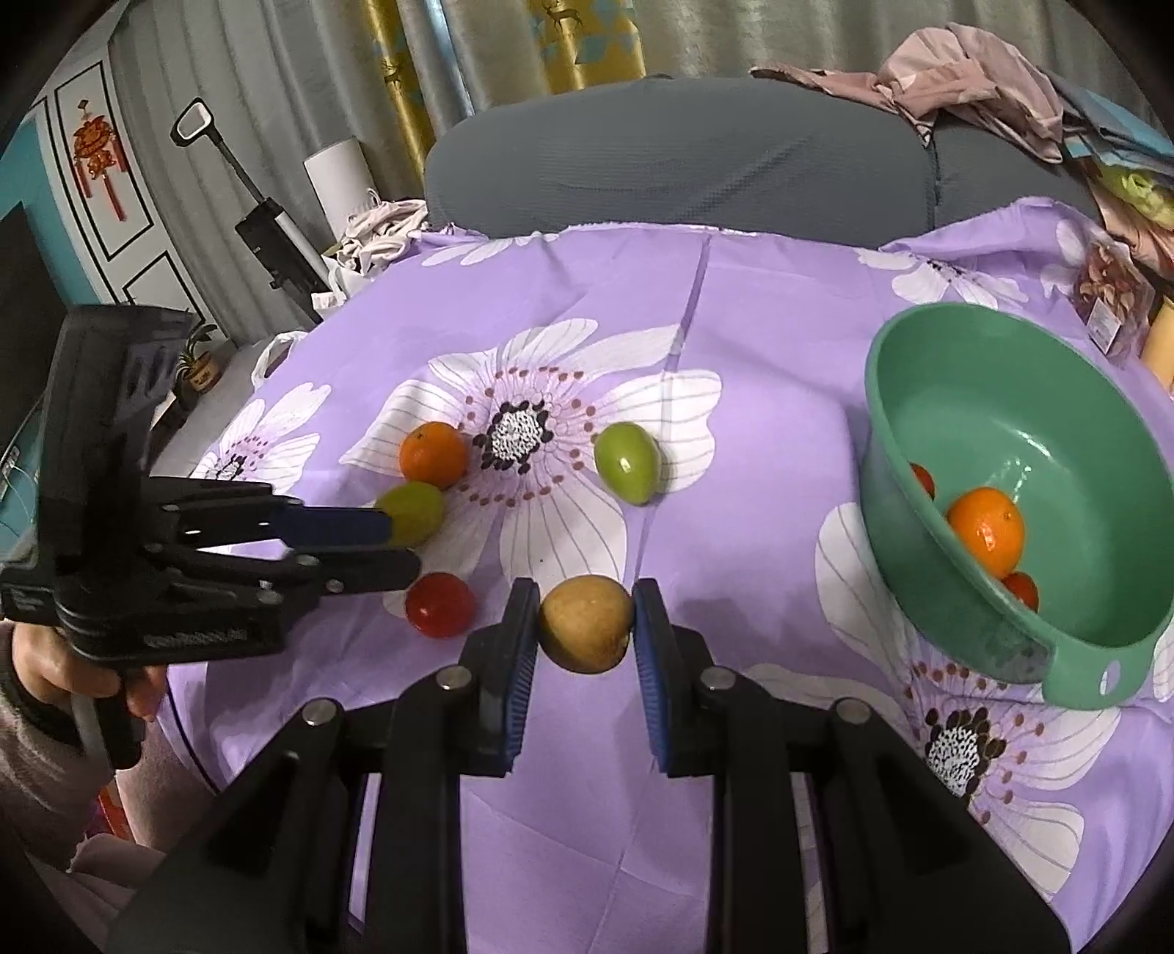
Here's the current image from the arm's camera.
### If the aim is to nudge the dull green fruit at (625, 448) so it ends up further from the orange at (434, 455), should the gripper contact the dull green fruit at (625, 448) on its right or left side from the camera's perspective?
Left

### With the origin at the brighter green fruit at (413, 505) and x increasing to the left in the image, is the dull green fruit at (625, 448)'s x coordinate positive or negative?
Negative

